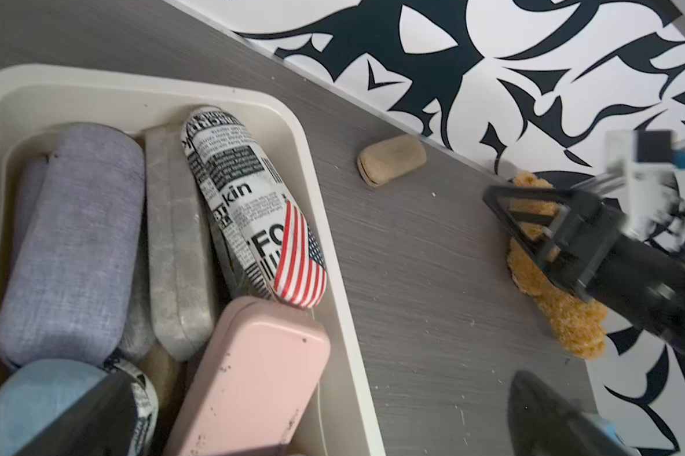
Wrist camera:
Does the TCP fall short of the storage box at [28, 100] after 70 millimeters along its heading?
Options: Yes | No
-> Yes
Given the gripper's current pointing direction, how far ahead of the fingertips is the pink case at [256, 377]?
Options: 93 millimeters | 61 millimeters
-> 93 millimeters
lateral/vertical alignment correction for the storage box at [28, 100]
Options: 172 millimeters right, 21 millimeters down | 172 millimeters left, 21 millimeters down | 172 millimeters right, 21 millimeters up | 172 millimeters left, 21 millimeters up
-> 172 millimeters left, 21 millimeters up
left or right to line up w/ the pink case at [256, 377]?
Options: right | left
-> left
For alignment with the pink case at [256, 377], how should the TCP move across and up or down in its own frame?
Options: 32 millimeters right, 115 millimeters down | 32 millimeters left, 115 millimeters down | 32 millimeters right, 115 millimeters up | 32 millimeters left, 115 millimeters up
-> 32 millimeters left, 115 millimeters down
